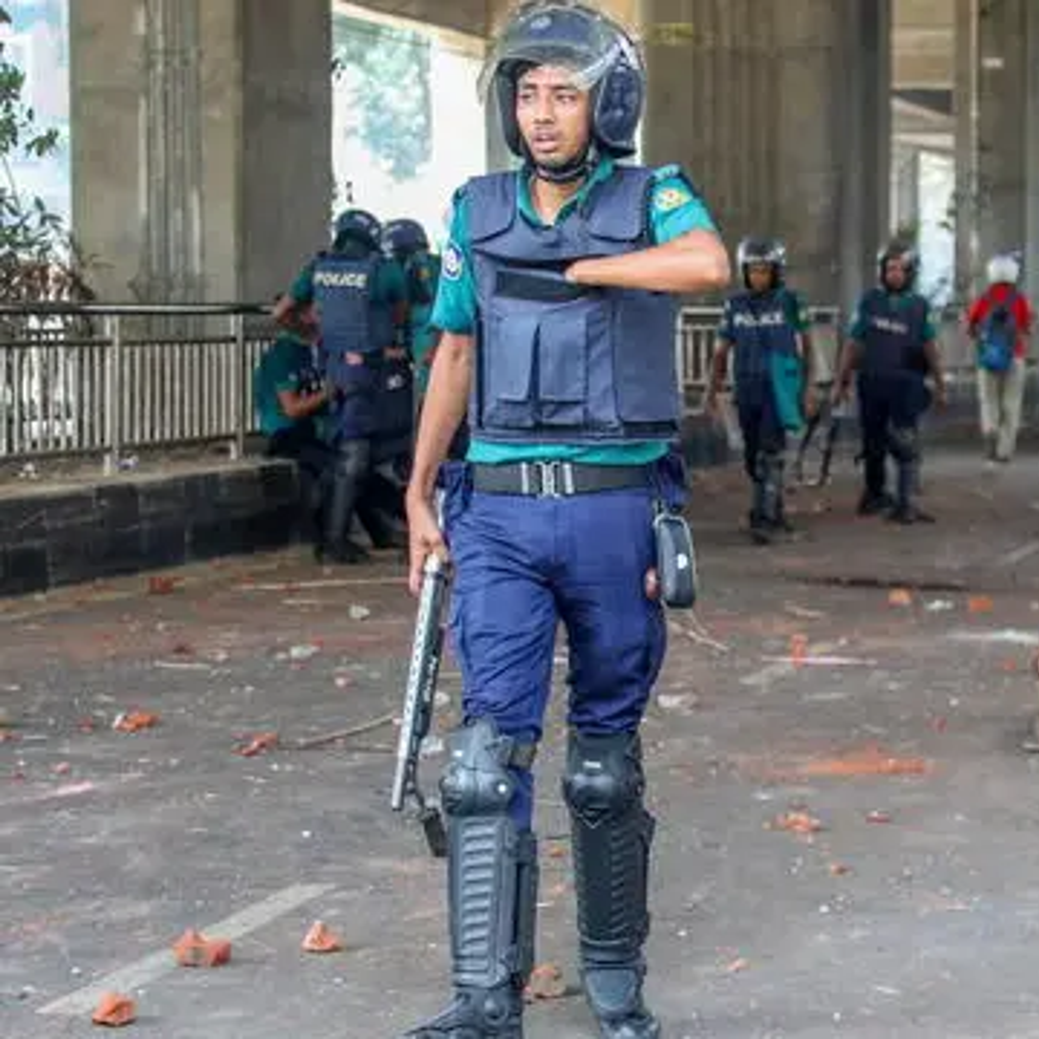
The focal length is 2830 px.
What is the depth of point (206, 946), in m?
6.496
